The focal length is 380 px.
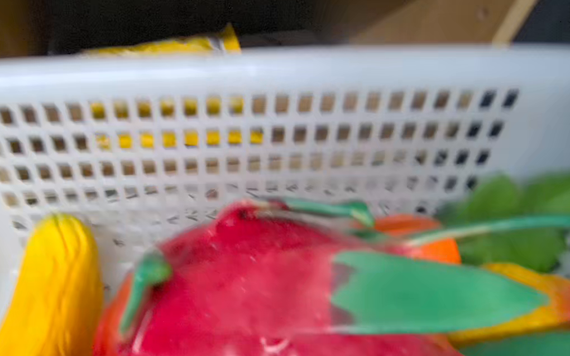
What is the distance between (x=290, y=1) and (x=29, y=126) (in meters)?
0.34

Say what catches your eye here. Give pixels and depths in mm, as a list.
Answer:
- red dragon fruit [250,350]: 97 mm

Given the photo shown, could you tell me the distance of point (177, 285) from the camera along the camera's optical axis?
10.6 centimetres

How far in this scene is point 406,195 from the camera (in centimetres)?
23.2

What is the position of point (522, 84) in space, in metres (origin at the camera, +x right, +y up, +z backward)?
(0.106, 0.039, -0.218)

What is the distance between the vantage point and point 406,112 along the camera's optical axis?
0.21m

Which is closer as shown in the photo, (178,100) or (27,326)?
(27,326)

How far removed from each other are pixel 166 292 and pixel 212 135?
97 millimetres

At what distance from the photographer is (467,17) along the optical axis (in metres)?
0.29

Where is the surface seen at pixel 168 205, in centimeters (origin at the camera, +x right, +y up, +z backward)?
(-6.4, -1.4, -19.8)

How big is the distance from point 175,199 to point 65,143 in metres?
0.06

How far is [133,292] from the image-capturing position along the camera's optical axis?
102 millimetres

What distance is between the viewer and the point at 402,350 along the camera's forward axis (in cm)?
11.0

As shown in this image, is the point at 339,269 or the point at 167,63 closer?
the point at 339,269

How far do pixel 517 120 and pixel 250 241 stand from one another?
0.539ft

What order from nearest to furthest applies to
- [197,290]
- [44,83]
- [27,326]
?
[197,290] < [27,326] < [44,83]

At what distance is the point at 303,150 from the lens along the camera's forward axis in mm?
202

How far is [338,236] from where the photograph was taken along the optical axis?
0.12 meters
